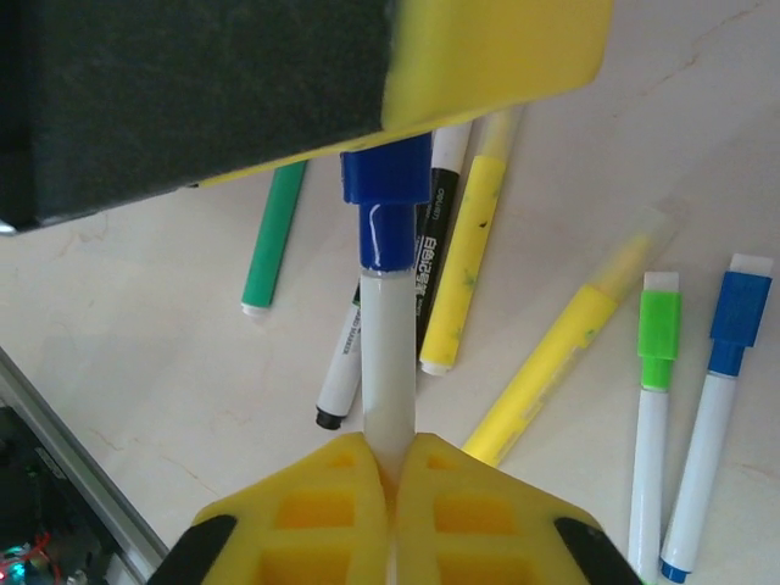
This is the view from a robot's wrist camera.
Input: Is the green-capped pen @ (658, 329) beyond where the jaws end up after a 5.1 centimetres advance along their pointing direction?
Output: Yes
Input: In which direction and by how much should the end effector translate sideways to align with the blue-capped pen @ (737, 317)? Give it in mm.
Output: My estimate is 115 millimetres to the right.
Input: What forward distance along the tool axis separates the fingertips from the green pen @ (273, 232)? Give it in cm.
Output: About 18.7 centimetres.
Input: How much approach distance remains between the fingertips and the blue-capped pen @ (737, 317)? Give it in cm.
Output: Roughly 7.0 centimetres ahead of the tips.
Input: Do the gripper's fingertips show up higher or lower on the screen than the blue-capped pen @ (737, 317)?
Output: In the photo, the gripper's fingertips appear lower than the blue-capped pen @ (737, 317).
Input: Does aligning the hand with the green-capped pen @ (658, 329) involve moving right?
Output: Yes
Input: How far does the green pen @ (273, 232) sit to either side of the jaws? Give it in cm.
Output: From here, 6.8 centimetres to the left.
